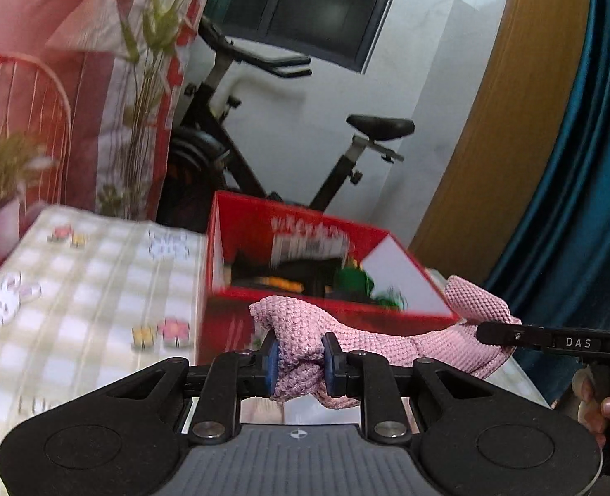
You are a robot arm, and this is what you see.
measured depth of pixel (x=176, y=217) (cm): 117.5
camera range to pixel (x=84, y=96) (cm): 45.1
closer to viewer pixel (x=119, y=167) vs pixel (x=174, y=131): pixel (x=119, y=167)
